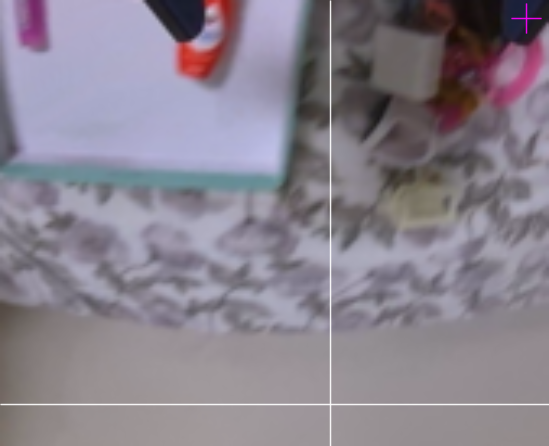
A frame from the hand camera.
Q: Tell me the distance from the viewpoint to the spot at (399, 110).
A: About 220 millimetres from the camera.
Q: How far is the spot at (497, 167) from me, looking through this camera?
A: About 295 millimetres from the camera.
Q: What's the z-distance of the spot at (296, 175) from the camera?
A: Roughly 292 millimetres.
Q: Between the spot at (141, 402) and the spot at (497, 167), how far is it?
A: Straight line: 438 millimetres.
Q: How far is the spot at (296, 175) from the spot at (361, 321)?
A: About 233 millimetres, straight-line.
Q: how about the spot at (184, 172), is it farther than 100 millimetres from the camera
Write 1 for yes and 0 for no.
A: 1
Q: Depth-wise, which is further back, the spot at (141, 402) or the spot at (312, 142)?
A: The spot at (141, 402) is the more distant one.
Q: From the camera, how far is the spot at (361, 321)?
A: Somewhere near 443 millimetres.
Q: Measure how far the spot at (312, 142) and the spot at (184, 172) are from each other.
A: 95 millimetres
